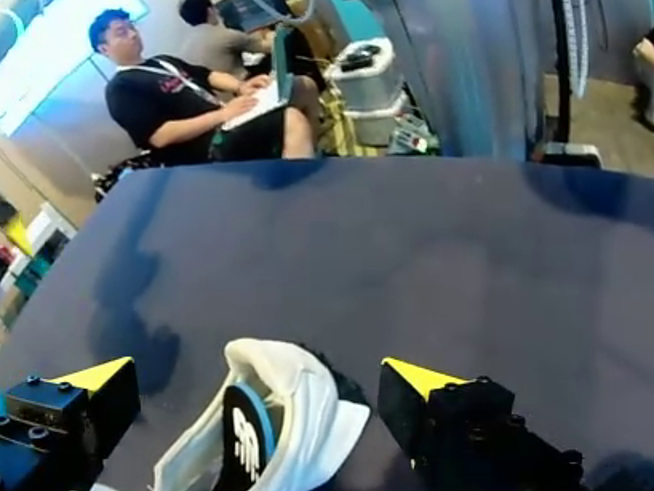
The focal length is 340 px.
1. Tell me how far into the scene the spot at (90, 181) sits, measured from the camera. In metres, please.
That's 1.675 metres.
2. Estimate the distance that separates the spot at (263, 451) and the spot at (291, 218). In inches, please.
It's about 12.3 inches.
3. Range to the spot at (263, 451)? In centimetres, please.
That's 17.5 centimetres.
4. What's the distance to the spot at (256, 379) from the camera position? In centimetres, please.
It's about 20.6 centimetres away.
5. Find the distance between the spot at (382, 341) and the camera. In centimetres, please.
Maybe 29.1 centimetres.
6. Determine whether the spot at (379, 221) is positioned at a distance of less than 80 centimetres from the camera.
Yes
